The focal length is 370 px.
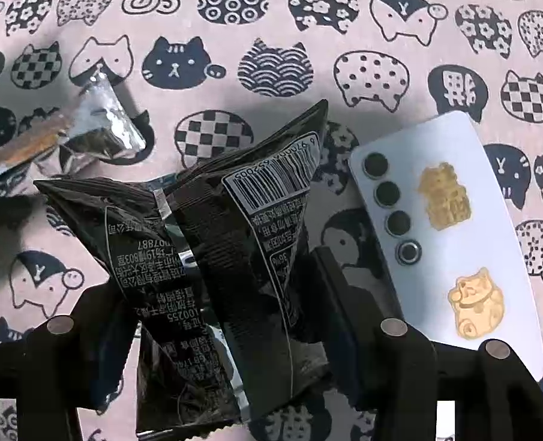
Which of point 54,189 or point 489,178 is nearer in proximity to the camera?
point 54,189

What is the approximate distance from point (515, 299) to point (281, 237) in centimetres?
14.3

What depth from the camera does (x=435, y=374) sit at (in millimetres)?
66

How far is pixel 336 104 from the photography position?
0.593ft

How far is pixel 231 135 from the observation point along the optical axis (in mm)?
182

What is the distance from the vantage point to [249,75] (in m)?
0.184

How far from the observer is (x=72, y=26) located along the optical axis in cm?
18.4

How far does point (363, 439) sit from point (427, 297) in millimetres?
76

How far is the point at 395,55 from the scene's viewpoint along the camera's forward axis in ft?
0.590

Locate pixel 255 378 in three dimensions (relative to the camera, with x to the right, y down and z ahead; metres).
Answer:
(-0.003, 0.044, 0.097)

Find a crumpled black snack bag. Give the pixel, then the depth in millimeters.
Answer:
[218, 230], 92 millimeters

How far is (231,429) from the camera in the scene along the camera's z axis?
15.6 centimetres

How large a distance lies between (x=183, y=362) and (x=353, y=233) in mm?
107

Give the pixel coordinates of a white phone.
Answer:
[452,230]

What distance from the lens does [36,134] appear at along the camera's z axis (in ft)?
0.530

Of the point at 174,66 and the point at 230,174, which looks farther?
the point at 174,66

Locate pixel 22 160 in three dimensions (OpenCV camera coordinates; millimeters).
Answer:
(-130, -28, 161)

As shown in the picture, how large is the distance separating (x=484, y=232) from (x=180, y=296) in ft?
0.484
